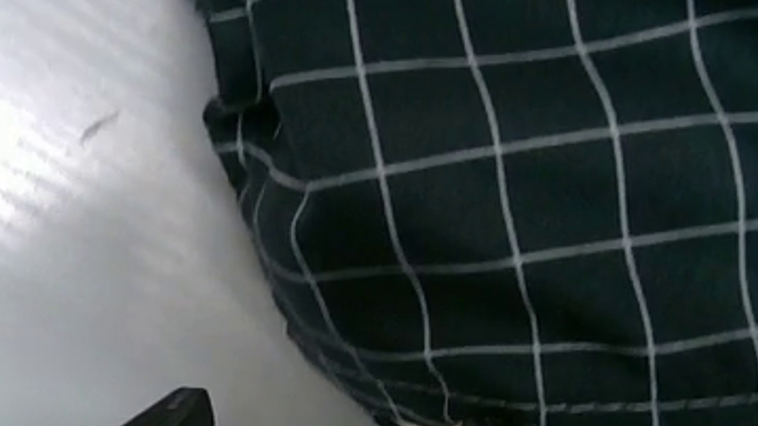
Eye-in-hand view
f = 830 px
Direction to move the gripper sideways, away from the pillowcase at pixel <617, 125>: left.
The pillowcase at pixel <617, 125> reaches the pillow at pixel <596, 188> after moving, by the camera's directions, 0.3 cm to the left, 1.0 cm down and 0.0 cm forward.
